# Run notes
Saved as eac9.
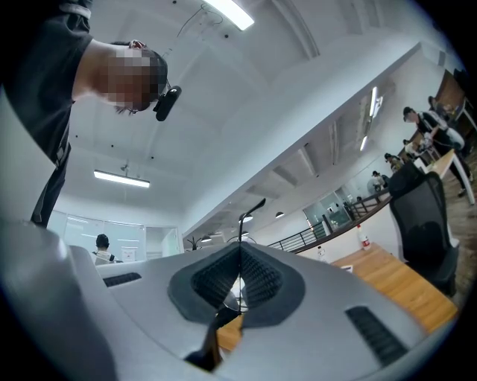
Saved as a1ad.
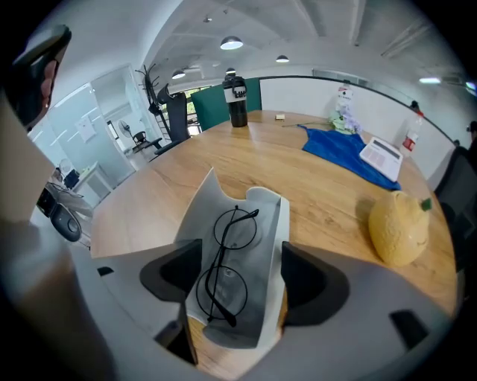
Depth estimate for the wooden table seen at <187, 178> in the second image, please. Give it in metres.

The camera sees the wooden table seen at <187, 178> in the second image at a depth of 0.23 meters.

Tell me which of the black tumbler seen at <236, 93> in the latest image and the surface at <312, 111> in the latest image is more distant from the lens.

As for the black tumbler seen at <236, 93> in the latest image and the surface at <312, 111> in the latest image, the farther away is the surface at <312, 111> in the latest image.

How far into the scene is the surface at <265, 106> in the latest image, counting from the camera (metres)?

The distance from the camera to the surface at <265, 106> in the latest image is 0.63 meters.

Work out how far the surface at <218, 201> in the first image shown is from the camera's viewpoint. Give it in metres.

The surface at <218, 201> in the first image shown lies at roughly 2.11 meters from the camera.

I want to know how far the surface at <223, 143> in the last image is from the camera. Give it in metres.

The distance from the camera to the surface at <223, 143> in the last image is 0.33 meters.

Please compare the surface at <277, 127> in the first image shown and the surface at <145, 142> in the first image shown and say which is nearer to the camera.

Comparing the surface at <277, 127> in the first image shown with the surface at <145, 142> in the first image shown, the nearer to the camera is the surface at <277, 127> in the first image shown.

